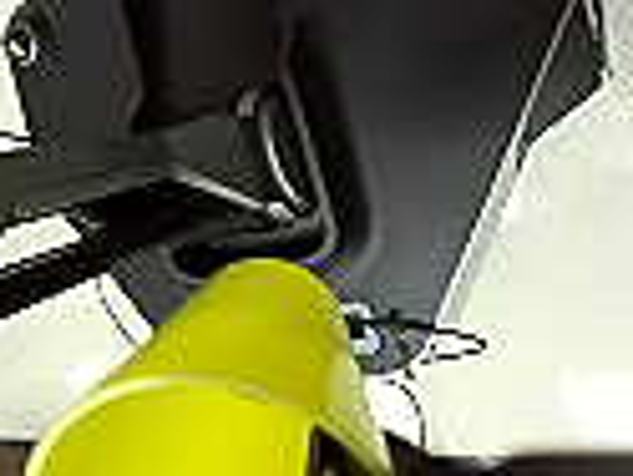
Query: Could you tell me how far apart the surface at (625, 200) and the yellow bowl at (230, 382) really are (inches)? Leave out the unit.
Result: 27.4
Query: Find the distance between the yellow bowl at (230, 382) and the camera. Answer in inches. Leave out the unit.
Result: 4.0
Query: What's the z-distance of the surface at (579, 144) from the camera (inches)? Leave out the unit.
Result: 25.1
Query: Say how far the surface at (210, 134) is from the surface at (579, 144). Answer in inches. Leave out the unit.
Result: 20.6
